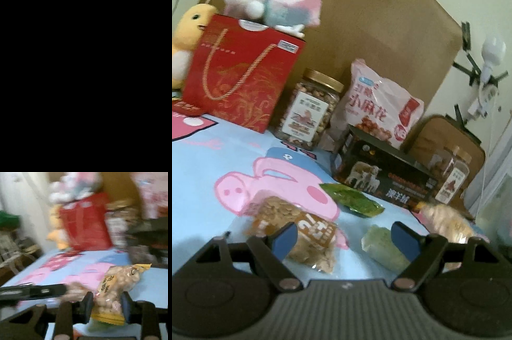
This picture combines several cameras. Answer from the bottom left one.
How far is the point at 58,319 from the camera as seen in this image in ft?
0.254

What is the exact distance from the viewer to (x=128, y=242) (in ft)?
1.094

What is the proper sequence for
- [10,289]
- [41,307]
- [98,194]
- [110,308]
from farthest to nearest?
[98,194]
[10,289]
[110,308]
[41,307]

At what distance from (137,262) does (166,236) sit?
0.104m

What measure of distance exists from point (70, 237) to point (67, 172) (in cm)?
27.7

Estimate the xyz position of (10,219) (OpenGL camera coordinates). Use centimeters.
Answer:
(-50.1, 24.4, -90.9)

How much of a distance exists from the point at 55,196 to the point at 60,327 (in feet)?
1.937

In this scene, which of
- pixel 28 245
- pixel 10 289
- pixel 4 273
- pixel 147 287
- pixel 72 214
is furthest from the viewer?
pixel 28 245

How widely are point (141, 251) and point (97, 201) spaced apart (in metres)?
0.260

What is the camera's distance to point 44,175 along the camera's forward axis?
0.806m

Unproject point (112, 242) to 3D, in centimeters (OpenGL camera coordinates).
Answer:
(10.3, 4.9, -53.7)

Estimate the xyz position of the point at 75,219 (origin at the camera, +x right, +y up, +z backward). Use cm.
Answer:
(-3.2, 13.6, -55.7)

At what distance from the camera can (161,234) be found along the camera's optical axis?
256 mm

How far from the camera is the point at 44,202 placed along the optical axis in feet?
2.963

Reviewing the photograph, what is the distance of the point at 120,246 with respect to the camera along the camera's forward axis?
1.583 feet

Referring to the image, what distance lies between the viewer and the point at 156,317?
0.231 feet

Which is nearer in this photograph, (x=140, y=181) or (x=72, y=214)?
(x=140, y=181)

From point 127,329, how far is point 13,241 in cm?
95.0

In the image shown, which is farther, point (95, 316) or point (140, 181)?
point (140, 181)

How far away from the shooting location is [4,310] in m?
0.220

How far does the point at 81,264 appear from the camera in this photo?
0.479m

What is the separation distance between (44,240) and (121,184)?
0.601m
